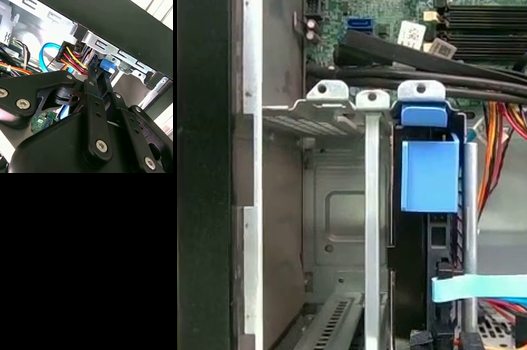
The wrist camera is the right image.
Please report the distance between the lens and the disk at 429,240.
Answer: Depth: 16.4 cm.
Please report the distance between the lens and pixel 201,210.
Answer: Depth: 15.3 cm.
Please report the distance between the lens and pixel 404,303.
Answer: Depth: 16.6 cm.
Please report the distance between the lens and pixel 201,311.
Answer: Depth: 15.4 cm.
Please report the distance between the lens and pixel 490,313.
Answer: Depth: 29.6 cm.
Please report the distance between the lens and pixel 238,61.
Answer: Depth: 15.6 cm.
